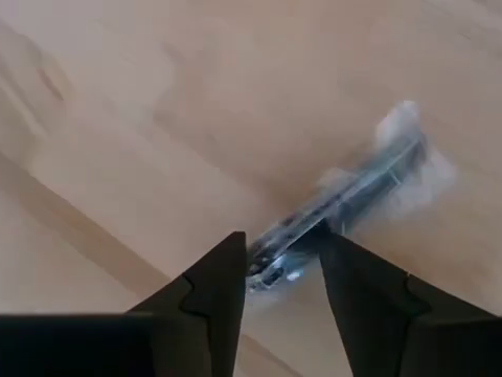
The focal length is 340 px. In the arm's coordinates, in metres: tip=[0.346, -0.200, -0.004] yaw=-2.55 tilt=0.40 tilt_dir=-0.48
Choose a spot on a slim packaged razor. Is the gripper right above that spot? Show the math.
Slim packaged razor: at (337, 214)
Spot straight below the gripper: (287, 250)
Offset right in the picture: about 0.016 m
Offset up in the picture: about 0.012 m
Picture right, in the arm's axes = (cos(yaw), sin(yaw)) = (cos(-2.55), sin(-2.55)) = (-0.830, -0.558)
Picture up, in the arm's axes = (-sin(yaw), cos(yaw)) = (0.558, -0.830)
Move = offset right * picture right + offset up * picture up = 0.016 * (-0.830, -0.558) + 0.012 * (0.558, -0.830) = (-0.007, -0.019) m
New position = tip + move = (0.346, -0.200) + (-0.007, -0.019) = (0.339, -0.219) m
Length of the move = sqrt((-0.007)^2 + (-0.019)^2) = 0.02025 m
Lined up (within 0.02 m)? 0.02025 >= 0.02, so no
